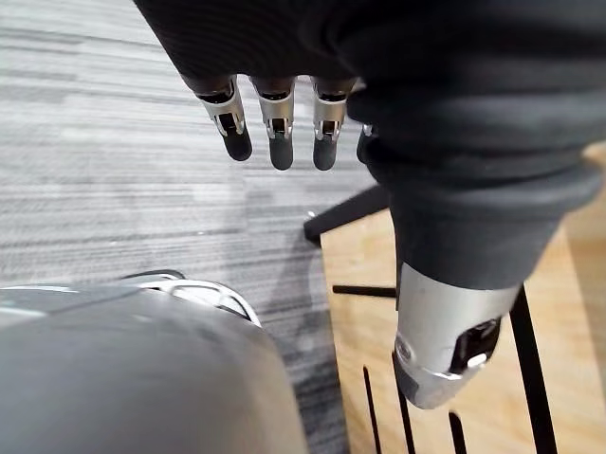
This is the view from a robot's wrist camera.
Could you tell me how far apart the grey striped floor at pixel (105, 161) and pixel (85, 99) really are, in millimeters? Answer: 131 mm
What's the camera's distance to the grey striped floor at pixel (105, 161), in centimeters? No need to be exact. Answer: 58 cm
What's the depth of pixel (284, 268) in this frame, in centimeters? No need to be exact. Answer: 65 cm
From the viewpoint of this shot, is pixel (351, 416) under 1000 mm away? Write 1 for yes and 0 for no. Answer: 1
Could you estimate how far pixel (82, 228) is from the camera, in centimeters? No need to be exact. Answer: 55 cm
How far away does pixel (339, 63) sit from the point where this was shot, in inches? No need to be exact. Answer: 3 in
